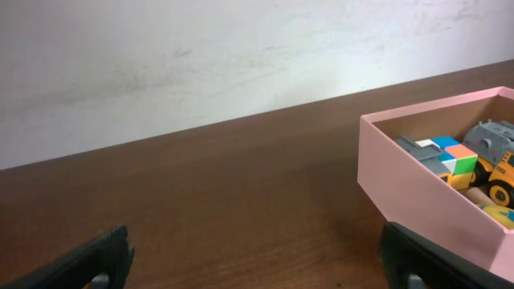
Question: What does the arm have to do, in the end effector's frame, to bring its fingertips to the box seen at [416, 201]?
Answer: Right by 14.7 cm, down by 7.9 cm, forward by 12.1 cm.

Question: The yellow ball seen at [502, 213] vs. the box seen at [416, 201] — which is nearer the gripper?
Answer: The box.

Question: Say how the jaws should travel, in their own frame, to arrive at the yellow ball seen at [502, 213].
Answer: Right by 20.5 cm, down by 7.4 cm, forward by 9.8 cm.

